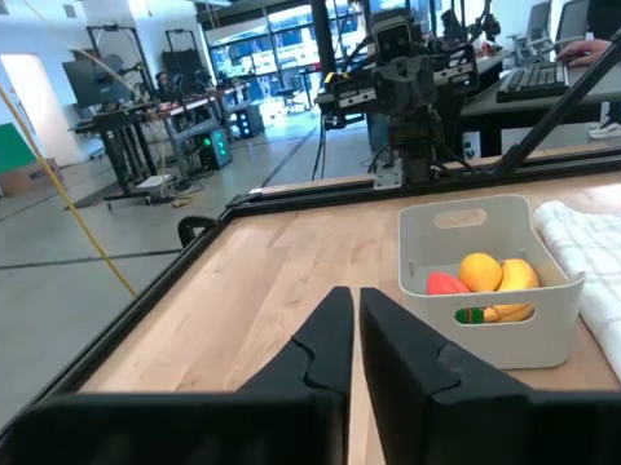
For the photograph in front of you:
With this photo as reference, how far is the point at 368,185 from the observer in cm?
79.9

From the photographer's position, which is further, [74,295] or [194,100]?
[194,100]

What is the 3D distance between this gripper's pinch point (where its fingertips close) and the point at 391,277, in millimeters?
408

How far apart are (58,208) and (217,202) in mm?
2366

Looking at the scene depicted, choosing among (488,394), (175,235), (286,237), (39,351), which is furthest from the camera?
(175,235)

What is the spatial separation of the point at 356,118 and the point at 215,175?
437.2 cm

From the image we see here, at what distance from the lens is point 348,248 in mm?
602

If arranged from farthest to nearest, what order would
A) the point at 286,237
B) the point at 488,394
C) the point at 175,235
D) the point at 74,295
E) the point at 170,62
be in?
the point at 170,62 → the point at 175,235 → the point at 74,295 → the point at 286,237 → the point at 488,394

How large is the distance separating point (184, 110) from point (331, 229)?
4.29 meters

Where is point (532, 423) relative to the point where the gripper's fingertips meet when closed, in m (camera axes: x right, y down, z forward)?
(0.007, -0.003, -0.073)

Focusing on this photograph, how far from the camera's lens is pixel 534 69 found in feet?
3.89

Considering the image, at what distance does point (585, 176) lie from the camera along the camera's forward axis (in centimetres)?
66.1

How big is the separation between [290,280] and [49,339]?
2.27 m

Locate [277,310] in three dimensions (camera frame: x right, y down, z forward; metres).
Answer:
(-0.038, 0.091, 0.489)

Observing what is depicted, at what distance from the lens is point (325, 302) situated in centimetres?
9.4

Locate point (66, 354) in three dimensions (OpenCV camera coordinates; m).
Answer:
(-1.215, 0.610, 2.091)

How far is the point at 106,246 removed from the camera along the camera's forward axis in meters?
3.33

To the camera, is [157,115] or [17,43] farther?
[17,43]

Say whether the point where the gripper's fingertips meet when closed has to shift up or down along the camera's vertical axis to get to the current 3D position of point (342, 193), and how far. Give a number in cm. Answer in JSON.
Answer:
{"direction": "up", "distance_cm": 9.4}

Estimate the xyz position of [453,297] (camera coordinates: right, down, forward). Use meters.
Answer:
(0.112, 0.051, 0.324)

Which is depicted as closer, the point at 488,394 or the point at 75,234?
the point at 488,394

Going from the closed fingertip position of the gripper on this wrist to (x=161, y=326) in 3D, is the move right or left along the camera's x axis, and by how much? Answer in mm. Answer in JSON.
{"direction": "left", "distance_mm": 194}

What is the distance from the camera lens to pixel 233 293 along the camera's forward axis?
550mm

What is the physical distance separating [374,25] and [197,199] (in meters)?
3.63

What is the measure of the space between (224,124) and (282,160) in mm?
1043

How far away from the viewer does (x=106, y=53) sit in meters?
4.59

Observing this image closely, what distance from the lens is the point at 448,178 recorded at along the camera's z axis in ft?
2.39
